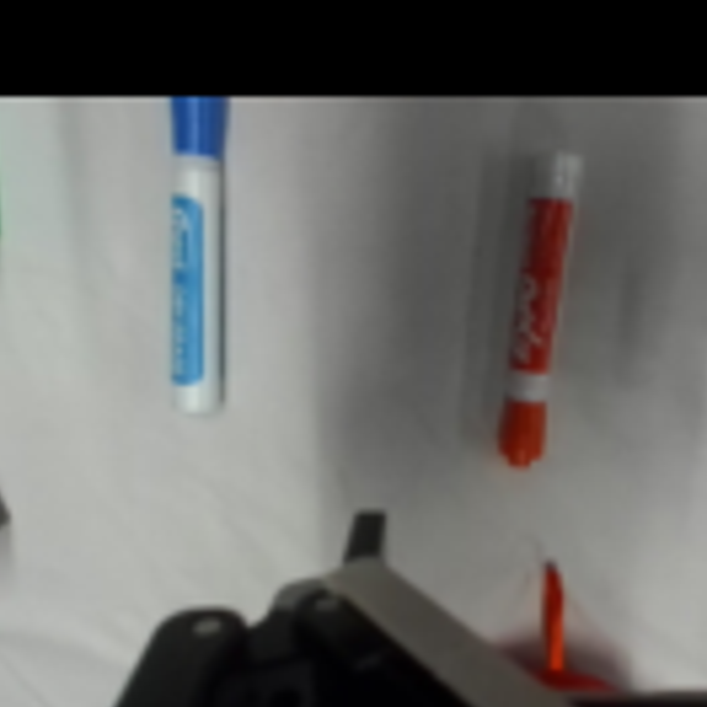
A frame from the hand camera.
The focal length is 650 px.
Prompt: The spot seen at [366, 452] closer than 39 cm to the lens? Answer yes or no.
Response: yes

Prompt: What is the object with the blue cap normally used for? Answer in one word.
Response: Writing

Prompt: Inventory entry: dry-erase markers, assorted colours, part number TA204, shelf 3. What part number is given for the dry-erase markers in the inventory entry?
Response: TA204

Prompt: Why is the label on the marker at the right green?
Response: It isn't green; it's red.

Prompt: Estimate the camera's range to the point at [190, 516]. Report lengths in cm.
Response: 28.5 cm

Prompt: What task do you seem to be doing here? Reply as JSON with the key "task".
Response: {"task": "probably picking up or sorting markers on a white surface"}

